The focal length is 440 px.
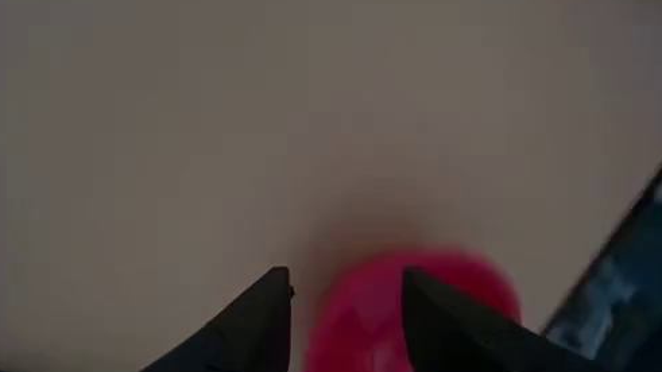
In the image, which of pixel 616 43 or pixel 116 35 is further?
pixel 616 43

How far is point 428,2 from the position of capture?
0.221 m

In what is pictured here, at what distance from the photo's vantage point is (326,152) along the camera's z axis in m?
0.225

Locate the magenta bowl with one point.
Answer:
[397, 345]

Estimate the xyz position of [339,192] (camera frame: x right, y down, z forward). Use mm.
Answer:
(4, 3, 234)

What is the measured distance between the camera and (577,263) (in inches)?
12.42

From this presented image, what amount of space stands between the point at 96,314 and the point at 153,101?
10.9 centimetres

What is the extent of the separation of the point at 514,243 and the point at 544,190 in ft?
0.127

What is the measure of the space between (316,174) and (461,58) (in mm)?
99

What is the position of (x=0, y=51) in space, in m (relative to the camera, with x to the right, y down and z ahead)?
(-0.128, -0.052, 0.165)

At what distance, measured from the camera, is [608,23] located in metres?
0.264

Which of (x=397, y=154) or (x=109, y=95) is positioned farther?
(x=397, y=154)

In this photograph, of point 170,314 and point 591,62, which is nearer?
point 170,314

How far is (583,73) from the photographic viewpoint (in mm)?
269

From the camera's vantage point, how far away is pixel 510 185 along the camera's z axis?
275mm

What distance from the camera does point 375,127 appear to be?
0.757 ft

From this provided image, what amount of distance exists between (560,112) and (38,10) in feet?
0.898

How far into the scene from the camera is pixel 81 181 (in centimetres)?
18.8
